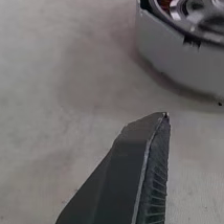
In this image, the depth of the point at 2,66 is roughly 19.9 centimetres.
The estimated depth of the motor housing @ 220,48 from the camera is 16.9 centimetres.
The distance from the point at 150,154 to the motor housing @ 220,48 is 10.1 centimetres.
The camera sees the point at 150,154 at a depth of 8.2 centimetres.
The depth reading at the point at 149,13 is 18.8 centimetres.
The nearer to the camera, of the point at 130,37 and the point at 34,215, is the point at 34,215.
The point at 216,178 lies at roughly 16.2 centimetres from the camera.
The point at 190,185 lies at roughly 15.9 centimetres from the camera.
